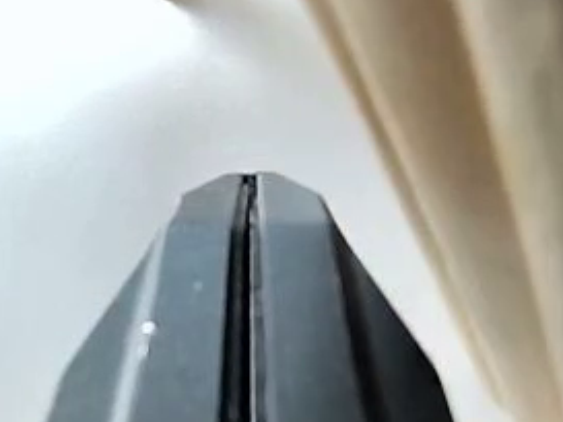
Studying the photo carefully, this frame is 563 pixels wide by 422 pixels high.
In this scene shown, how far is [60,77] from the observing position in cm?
23.3

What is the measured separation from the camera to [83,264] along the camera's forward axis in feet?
0.63

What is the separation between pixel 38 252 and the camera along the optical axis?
202 mm

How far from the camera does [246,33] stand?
197 mm

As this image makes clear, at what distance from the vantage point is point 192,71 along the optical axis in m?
0.20

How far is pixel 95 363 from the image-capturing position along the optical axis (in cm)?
6.5

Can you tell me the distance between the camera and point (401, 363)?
0.215 feet

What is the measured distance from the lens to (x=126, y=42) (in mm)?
224
